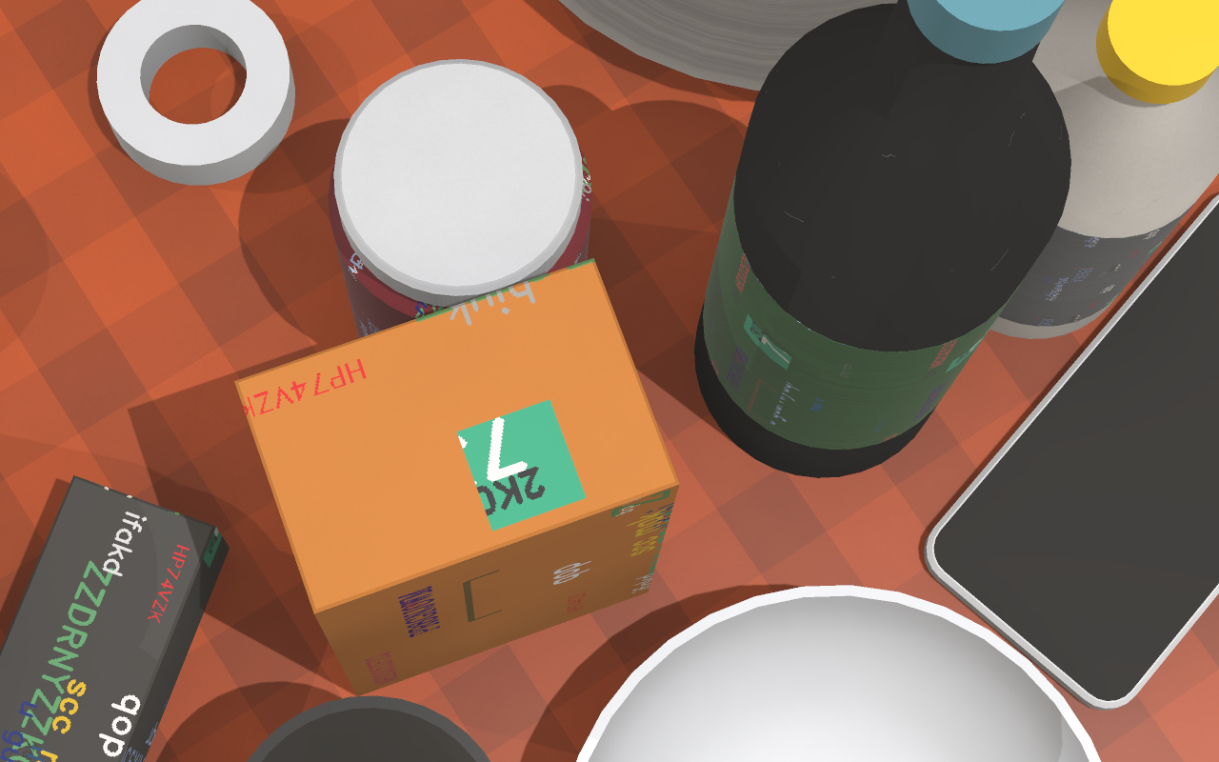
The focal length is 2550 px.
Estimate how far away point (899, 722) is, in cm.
73.6
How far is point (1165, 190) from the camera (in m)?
0.65
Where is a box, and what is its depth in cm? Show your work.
Location: (466, 475)
Opposite edges: (289, 541), (652, 415)
Span in pixels = sqrt((652 - 289)^2 + (541 - 415)^2) = 384 px
Physical span ≈ 9.0 cm
Distance = focal length * physical span / span in pixels = 2550 * 9.0 / 384 = 59.8 cm
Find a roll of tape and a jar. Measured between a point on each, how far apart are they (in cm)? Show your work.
Roll of tape: at (219, 137), depth ≈ 76.3 cm
Jar: at (454, 191), depth ≈ 64.4 cm
Difference across the image ≈ 8.2 cm
Depth difference = 76.3 - 64.4 = 11.9 cm
Total distance = sqrt(difference across the image^2 + depth difference^2) = sqrt(8.2^2 + 11.9^2) = 14.5 cm
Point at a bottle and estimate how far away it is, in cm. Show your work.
Location: (878, 227)
Opposite edges: (733, 187), (1033, 264)
Span in pixels = sqrt((1033 - 733)^2 + (264 - 187)^2) = 310 px
Physical span ≈ 7.5 cm
Distance = focal length * physical span / span in pixels = 2550 * 7.5 / 310 = 61.7 cm
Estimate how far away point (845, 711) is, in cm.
73.7
